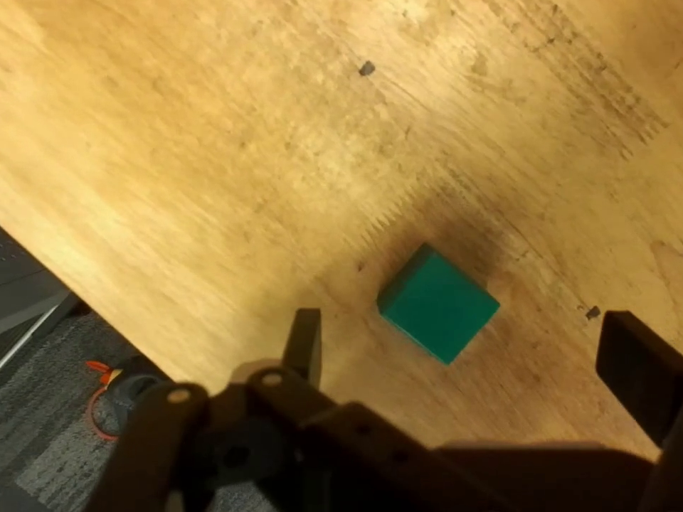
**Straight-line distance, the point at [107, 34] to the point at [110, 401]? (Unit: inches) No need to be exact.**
43 inches.

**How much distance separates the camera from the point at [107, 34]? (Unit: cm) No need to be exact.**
20 centimetres.

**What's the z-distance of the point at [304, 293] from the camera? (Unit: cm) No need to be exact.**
22 centimetres.

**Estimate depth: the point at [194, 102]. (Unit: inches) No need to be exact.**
8 inches.

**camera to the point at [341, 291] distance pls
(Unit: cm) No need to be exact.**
22 centimetres.

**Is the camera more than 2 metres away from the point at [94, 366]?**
No.

